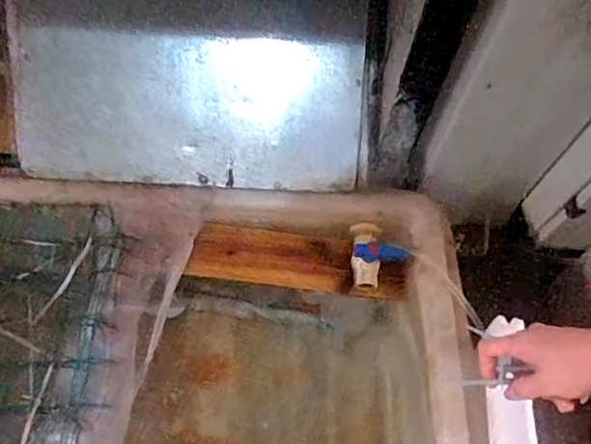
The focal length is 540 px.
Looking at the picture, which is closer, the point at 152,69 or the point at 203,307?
the point at 152,69

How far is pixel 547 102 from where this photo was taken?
30.32 inches

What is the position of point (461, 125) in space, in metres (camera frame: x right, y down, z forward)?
(0.264, -0.153, 0.867)

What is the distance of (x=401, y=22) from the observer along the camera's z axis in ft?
2.44

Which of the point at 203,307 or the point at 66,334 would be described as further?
the point at 203,307

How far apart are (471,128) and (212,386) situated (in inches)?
23.04

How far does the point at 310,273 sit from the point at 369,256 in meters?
0.10

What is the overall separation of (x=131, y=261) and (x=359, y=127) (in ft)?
1.30

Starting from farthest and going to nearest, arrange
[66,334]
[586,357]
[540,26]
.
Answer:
[66,334] > [540,26] > [586,357]

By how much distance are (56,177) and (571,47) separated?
727 mm

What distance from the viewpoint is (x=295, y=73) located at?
814 millimetres

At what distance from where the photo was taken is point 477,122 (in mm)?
848

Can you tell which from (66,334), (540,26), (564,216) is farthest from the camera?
(564,216)

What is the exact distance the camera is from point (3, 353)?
749 millimetres

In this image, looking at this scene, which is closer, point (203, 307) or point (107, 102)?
point (107, 102)

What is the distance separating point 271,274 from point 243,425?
0.25 m

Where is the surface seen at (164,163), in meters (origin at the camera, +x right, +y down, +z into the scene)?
(-0.197, -0.088, 0.818)

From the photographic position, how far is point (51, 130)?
802 mm

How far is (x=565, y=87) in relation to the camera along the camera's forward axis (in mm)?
736

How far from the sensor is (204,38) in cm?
79.5

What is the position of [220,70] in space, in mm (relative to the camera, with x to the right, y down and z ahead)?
(-111, -223, 803)

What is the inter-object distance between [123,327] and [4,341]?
16.8cm

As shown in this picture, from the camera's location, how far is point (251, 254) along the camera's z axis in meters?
0.83
